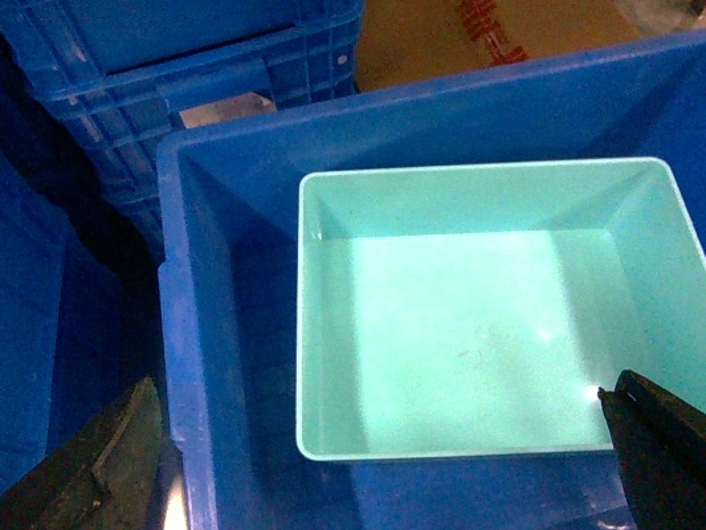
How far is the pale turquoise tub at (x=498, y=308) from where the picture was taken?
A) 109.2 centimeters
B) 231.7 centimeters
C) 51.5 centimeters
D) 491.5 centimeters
C
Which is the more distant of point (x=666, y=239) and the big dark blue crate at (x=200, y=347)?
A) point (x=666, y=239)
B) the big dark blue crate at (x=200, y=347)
A
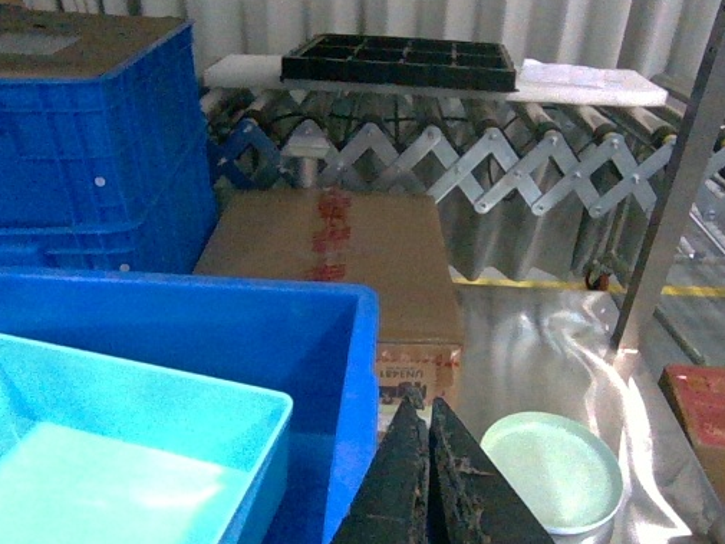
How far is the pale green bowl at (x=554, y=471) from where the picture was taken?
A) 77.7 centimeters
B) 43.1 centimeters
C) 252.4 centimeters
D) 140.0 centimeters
A
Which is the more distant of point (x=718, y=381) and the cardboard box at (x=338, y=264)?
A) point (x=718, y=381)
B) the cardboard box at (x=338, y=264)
A
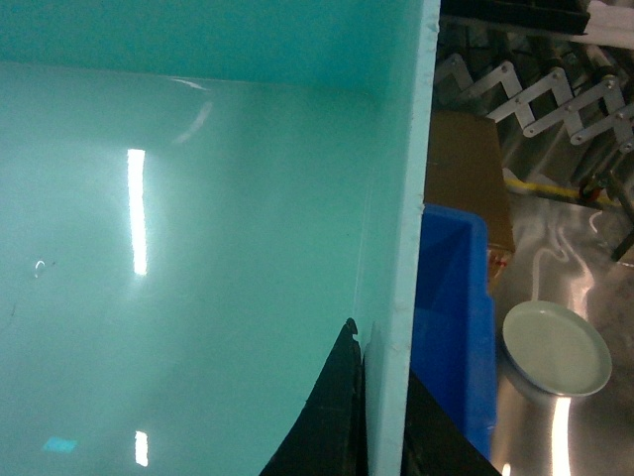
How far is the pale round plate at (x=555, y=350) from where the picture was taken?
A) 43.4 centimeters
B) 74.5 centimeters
B
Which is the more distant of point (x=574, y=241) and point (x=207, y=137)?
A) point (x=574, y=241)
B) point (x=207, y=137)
A
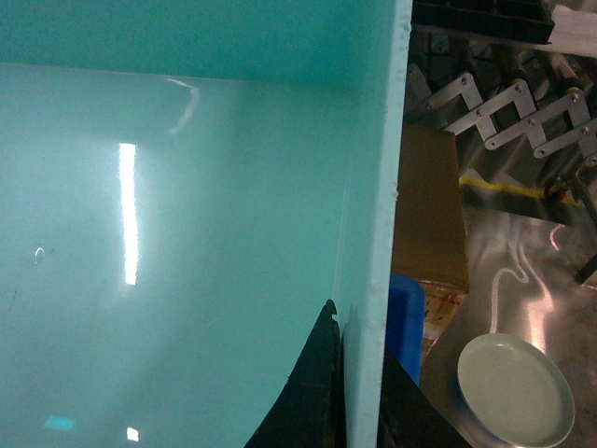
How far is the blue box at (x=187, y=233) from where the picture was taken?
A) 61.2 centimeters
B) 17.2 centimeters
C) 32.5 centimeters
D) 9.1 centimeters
B
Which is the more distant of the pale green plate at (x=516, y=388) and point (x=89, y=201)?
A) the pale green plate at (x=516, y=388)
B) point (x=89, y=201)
A
